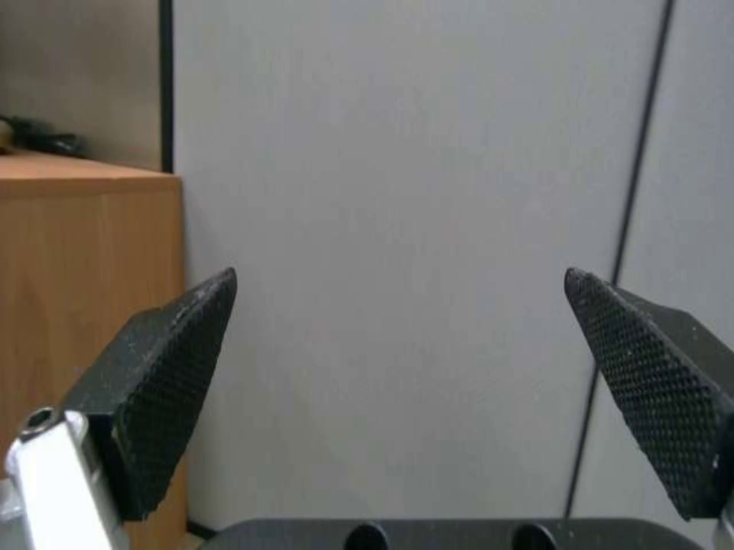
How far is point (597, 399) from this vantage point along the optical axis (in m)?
0.372

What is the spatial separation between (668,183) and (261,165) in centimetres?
39.3

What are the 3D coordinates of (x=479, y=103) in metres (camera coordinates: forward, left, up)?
(0.345, -0.102, 0.118)

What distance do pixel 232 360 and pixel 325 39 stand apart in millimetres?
320

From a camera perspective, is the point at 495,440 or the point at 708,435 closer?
the point at 708,435

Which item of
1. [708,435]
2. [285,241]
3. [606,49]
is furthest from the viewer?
[285,241]

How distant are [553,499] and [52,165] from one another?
614 mm

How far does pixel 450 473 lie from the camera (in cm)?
43.7

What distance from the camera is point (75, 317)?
374 mm

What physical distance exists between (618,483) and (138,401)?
45.7cm

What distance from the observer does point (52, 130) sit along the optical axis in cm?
49.7

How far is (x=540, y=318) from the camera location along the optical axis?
0.371m

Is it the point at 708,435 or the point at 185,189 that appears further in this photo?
the point at 185,189

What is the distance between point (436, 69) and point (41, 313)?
1.324ft

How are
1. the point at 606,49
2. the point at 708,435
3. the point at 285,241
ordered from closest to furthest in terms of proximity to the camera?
the point at 708,435 < the point at 606,49 < the point at 285,241

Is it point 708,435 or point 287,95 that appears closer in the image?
point 708,435

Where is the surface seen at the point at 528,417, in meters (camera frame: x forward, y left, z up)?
(0.395, -0.170, -0.114)

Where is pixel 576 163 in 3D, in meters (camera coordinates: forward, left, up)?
(0.332, -0.185, 0.075)

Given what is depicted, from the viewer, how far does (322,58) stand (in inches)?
14.83

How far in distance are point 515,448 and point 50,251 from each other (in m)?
0.486

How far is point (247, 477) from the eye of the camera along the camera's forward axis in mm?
533

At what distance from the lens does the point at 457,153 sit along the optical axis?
0.359 m

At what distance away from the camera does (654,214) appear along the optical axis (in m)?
0.324
